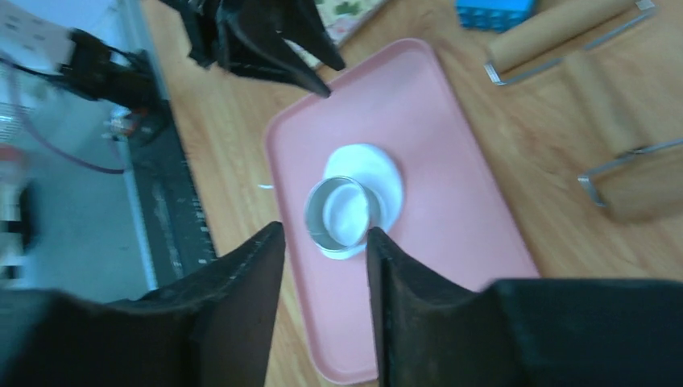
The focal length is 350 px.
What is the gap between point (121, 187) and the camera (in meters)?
0.588

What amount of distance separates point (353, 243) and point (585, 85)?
23.8 centimetres

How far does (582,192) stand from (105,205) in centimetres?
68.9

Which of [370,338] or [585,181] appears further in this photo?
[370,338]

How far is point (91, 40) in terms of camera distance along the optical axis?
1.632 ft

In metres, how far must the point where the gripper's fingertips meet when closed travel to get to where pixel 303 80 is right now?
0.155

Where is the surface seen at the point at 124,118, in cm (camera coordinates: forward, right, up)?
(60.4, -37.6, 12.8)

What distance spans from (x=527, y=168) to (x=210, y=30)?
0.874 feet

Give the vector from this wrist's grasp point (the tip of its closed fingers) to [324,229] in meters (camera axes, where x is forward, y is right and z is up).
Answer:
(0.211, -0.008, -0.021)

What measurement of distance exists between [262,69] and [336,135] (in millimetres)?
145

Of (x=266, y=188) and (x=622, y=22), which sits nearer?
(x=622, y=22)

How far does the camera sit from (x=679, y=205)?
23.7 cm

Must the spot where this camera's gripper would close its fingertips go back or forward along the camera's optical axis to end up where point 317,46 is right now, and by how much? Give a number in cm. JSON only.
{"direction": "forward", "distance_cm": 10.5}

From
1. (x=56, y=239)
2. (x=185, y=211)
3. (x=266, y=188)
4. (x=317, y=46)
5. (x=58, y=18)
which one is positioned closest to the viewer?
(x=317, y=46)

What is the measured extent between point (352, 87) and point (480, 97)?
0.463 ft

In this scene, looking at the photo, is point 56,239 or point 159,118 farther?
point 56,239

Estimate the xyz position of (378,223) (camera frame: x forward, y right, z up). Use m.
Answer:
(0.337, 0.040, -0.031)

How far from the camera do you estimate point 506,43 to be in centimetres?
29.3

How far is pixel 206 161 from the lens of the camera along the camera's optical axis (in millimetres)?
496

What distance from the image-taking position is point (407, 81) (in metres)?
0.363

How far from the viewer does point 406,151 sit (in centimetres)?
34.7

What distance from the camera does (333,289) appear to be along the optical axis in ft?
1.167

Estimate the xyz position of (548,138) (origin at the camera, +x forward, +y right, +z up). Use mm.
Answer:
(288, 177, 45)

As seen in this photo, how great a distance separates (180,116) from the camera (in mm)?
551

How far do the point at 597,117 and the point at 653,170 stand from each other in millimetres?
54

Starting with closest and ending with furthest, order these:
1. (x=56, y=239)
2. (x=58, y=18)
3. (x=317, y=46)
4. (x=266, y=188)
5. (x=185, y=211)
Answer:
(x=317, y=46) → (x=266, y=188) → (x=185, y=211) → (x=56, y=239) → (x=58, y=18)

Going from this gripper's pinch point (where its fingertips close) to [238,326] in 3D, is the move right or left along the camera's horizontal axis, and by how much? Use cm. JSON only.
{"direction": "left", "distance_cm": 2.1}
